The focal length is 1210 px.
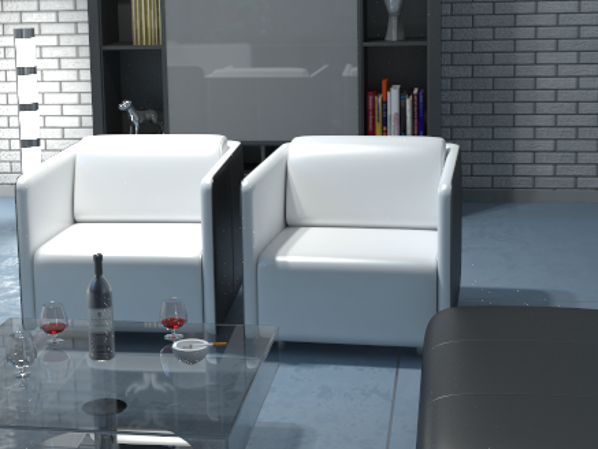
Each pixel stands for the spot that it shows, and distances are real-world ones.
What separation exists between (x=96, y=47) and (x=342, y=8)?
1.38 metres

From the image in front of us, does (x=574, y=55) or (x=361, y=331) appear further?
(x=574, y=55)

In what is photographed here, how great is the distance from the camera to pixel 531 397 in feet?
10.2

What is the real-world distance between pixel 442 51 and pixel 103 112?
6.51 feet

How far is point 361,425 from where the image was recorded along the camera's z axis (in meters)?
3.87

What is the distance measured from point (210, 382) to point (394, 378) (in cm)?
107

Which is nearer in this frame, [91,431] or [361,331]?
[91,431]

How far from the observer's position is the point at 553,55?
6964 mm

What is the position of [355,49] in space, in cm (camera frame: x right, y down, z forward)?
(30, -94, 650)

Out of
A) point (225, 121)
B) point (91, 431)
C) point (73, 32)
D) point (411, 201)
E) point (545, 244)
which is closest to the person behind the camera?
point (91, 431)

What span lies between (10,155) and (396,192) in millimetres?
3423

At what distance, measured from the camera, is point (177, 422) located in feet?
10.2

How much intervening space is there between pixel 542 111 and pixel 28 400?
448 centimetres

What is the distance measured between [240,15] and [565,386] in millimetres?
3820

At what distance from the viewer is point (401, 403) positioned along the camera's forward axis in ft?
13.3

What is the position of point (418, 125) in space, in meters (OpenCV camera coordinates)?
(0.64, -0.54, 6.61)

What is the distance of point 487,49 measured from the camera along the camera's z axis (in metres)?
7.00

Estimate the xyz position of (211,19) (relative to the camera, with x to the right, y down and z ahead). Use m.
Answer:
(-0.48, -1.12, 6.56)

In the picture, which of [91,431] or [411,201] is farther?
[411,201]

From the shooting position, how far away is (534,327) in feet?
12.1

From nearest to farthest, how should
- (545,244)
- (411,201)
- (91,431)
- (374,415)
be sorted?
(91,431)
(374,415)
(411,201)
(545,244)

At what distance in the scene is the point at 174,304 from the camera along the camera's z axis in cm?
372

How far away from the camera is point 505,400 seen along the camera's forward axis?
3.10 metres
